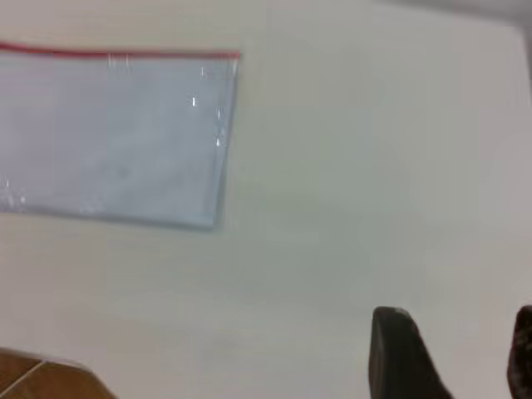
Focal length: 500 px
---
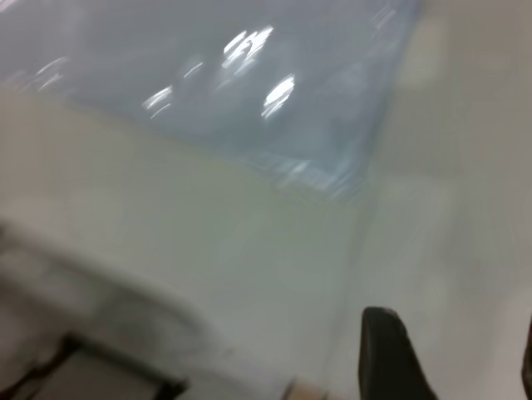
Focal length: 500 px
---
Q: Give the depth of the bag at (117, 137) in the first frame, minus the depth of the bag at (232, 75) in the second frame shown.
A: 22.1 cm
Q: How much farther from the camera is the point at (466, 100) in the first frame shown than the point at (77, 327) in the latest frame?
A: 16.3 cm
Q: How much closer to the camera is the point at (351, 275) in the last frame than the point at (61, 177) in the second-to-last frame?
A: 15.2 cm
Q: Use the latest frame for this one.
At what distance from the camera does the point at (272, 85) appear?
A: 35.2 cm
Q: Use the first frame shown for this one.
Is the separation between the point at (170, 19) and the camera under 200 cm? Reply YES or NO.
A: YES
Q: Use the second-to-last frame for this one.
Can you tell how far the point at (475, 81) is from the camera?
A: 64.8 cm
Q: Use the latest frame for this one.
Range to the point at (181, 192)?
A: 39.8 cm
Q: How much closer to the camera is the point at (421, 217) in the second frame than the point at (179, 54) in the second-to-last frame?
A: 27.7 cm
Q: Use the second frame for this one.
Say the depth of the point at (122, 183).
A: 40.6 cm
